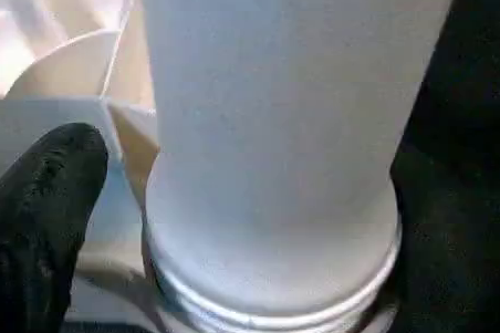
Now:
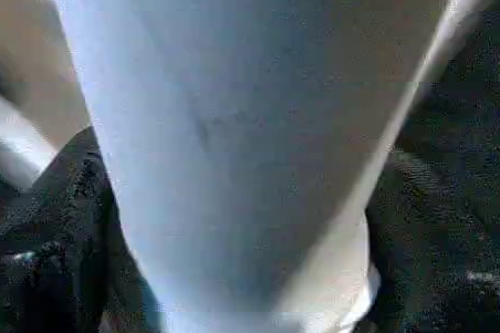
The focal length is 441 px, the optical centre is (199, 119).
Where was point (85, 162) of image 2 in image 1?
on the gripper
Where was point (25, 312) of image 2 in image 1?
on the gripper
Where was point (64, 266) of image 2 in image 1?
on the gripper
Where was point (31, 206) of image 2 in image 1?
on the gripper
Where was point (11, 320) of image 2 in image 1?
on the gripper
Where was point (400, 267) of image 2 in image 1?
on the gripper
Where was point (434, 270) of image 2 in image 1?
on the gripper
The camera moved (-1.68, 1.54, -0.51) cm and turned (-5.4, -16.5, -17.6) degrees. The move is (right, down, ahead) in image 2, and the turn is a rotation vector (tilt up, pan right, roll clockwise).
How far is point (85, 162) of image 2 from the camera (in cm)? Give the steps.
In image 1: it moves with the camera, so can't triangulate
Depth by eye ≈ 8.5 cm
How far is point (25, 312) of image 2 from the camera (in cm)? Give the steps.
In image 1: it moves with the camera, so can't triangulate
Depth by eye ≈ 6.3 cm
